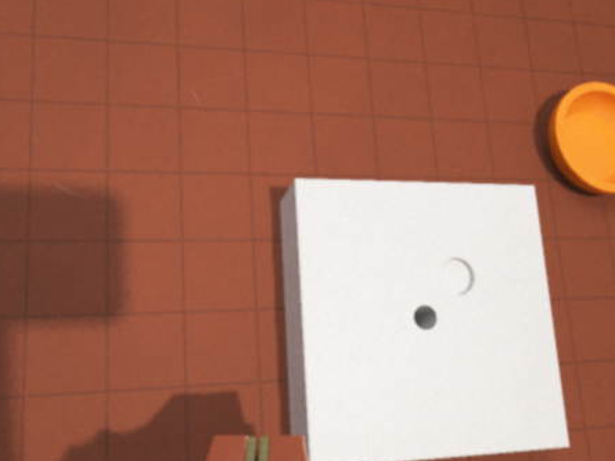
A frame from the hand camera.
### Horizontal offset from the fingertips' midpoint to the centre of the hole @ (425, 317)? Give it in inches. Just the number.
2.9

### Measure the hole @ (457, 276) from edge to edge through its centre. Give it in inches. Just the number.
0.5

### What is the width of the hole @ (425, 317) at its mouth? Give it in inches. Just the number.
0.3

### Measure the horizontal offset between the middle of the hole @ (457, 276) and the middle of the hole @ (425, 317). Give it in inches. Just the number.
0.8

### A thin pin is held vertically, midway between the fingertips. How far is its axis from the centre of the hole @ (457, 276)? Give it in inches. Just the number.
3.7

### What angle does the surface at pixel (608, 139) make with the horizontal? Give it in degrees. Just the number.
1

